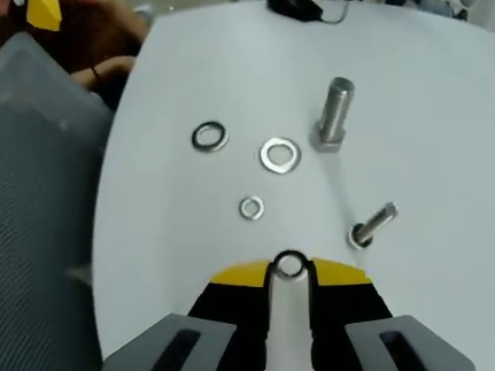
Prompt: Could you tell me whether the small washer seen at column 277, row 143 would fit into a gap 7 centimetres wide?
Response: yes

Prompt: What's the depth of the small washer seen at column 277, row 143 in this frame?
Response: Close to 222 millimetres.

